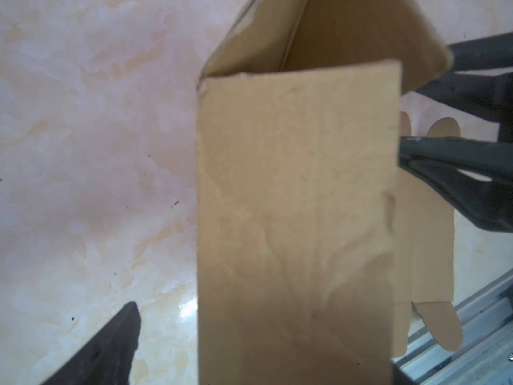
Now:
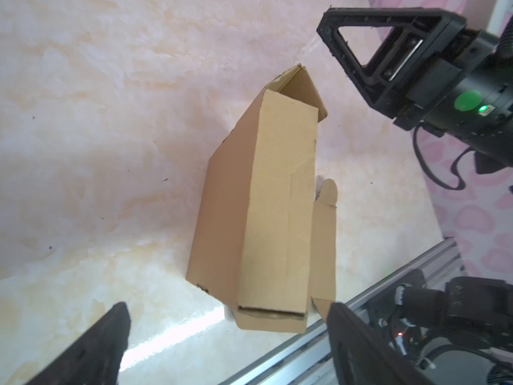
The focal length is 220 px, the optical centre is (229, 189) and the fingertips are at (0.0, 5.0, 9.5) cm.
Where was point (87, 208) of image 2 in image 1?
[94, 267]
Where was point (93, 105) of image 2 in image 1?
[58, 134]
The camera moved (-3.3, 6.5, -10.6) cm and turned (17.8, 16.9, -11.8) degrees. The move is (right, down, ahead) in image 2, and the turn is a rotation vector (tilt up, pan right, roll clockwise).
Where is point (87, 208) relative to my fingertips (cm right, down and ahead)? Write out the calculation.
Match in image 1: (94, 267)
Lens distortion: small
Without the rotation = (94, 267) rotated by (-17.8, -16.9, 11.8) degrees = (-96, 344)
Shift in x = -96 − 87 = -183 px
Pixels from centre = -96 − 229 = -325 px
Depth = (focal length × move right − pixels from centre × move ahead) / shift = (220 × (-3.3) − (-325) × (-10.6)) / (-183) = (-726 − 3445) / (-183) = -4171 / (-183) = 22.8 cm
Right of the camera ≈ -14.7 cm
Down from the camera ≈ 1.8 cm
Offset = (right, down, depth) − fingertips = (-14.7, 1.8, 22.8) − (0.0, 5.0, 9.5) = (-14.7, -3.2, 13.3) cm
Between the fingers? no
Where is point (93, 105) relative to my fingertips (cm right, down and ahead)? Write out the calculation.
Match in image 1: (58, 134)
Lens distortion: small
Without the rotation = (58, 134) rotated by (-17.8, -16.9, 11.8) degrees = (-49, 147)
Shift in x = -49 − 93 = -142 px
Pixels from centre = -49 − 229 = -278 px
Depth = (focal length × move right − pixels from centre × move ahead) / shift = (220 × (-3.3) − (-278) × (-10.6)) / (-142) = (-726 − 2946.8) / (-142) = -3672.8 / (-142) = 25.9 cm
Right of the camera ≈ -16.0 cm
Down from the camera ≈ -9.3 cm
Offset = (right, down, depth) − fingertips = (-16.0, -9.3, 25.9) − (0.0, 5.0, 9.5) = (-16.0, -14.3, 16.4) cm
Between the fingers? no
